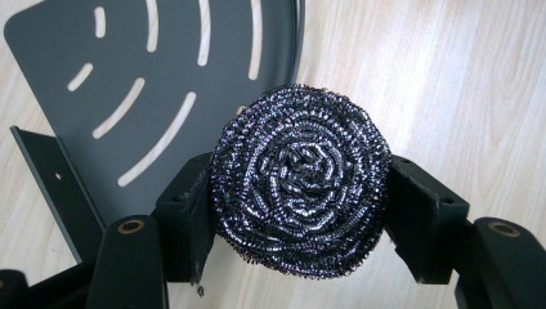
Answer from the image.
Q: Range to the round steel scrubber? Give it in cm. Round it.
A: 8 cm
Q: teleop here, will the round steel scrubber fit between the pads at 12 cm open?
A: yes
